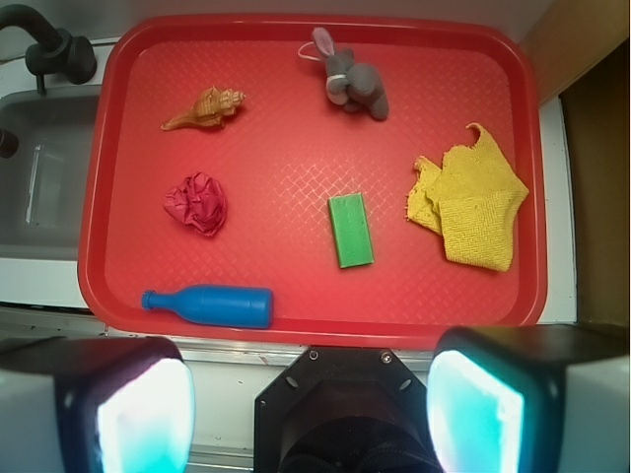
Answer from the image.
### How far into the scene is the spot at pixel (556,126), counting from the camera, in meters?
0.297 m

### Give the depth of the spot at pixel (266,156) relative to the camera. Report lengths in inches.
11.9 in

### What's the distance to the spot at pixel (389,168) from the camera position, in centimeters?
29.7 cm

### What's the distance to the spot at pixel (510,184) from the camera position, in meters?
0.282 m

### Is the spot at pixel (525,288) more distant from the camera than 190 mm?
yes

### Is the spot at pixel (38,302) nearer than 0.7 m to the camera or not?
yes

